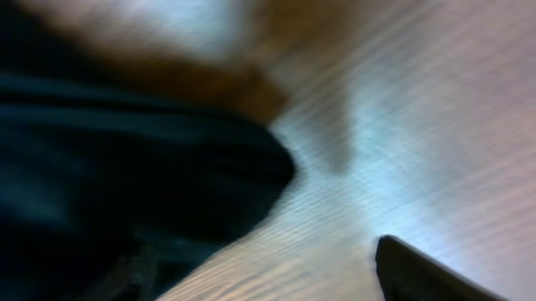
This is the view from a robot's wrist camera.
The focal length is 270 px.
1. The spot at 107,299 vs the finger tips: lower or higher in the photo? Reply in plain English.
In the photo, the spot at 107,299 appears lower than the finger tips.
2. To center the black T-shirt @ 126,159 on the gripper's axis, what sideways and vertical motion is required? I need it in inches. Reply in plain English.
To center the black T-shirt @ 126,159 on the tool axis, the gripper moves 2.1 inches to the left and 1.0 inches up.
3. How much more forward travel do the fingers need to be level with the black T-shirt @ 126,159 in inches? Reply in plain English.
The approach-axis offset between the TCP and the black T-shirt @ 126,159 is 0.8 inches.
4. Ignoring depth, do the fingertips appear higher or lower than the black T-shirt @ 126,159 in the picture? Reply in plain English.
The fingertips are lower in the picture.
